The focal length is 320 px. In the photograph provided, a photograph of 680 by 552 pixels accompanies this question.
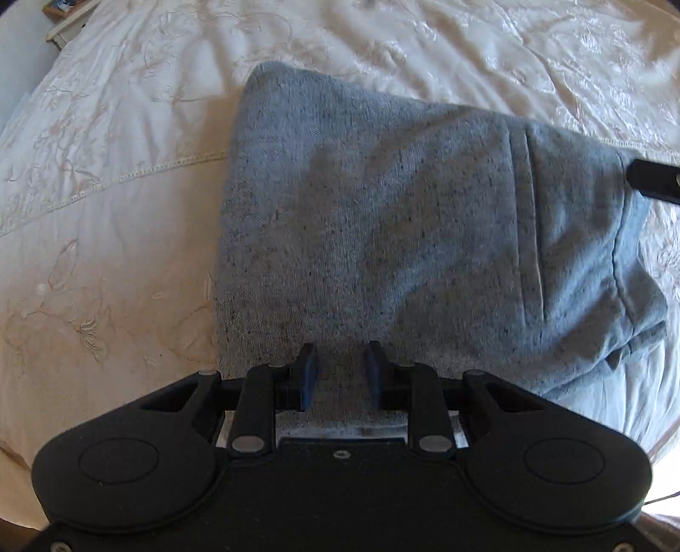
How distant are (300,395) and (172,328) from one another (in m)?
0.135

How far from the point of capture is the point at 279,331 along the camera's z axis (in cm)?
14.0

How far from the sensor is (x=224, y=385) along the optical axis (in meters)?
0.091

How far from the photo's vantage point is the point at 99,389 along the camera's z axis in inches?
7.04

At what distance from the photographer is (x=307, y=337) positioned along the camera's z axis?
0.140m

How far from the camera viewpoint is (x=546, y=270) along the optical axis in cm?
14.6

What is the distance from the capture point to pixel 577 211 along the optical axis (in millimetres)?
149

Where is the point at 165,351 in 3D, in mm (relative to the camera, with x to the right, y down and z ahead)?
(-120, 49, 184)

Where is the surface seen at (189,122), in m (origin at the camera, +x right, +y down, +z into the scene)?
(-0.130, -0.130, 0.218)

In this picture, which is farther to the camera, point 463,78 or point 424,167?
point 463,78

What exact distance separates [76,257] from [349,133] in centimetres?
24.0

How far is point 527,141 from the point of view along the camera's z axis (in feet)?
0.512

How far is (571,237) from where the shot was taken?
0.483ft

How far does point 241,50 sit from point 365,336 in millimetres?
282

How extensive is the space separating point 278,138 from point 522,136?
145 millimetres

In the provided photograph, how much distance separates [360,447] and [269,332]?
0.292ft

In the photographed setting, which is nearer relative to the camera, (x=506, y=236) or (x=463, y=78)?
(x=506, y=236)

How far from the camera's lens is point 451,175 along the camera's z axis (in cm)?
15.1

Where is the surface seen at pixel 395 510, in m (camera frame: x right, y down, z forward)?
(0.009, 0.040, 0.043)

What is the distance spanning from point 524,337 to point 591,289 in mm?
63
